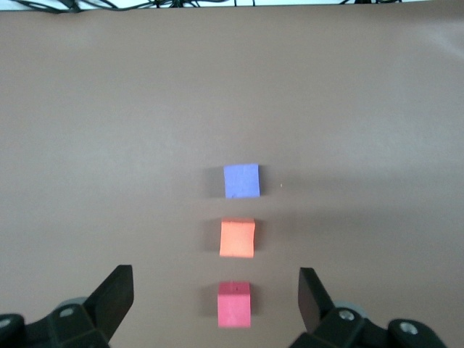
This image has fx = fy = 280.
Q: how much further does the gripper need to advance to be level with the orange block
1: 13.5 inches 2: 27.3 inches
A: 1
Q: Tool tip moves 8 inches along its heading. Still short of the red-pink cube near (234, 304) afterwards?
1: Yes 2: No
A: 1
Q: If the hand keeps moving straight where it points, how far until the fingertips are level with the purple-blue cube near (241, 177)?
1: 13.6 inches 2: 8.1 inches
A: 1
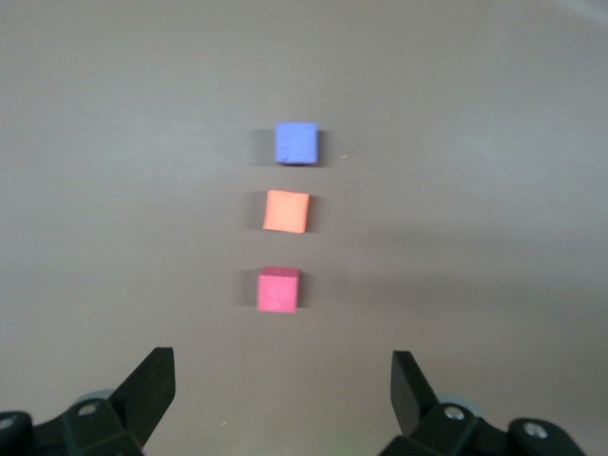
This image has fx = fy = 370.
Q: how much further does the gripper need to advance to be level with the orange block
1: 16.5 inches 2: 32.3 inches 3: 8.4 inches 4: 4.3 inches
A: 1
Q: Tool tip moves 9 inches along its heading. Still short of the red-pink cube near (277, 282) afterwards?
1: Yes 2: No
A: 1
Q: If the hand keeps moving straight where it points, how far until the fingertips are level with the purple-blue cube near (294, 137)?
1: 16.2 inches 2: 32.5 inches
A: 1
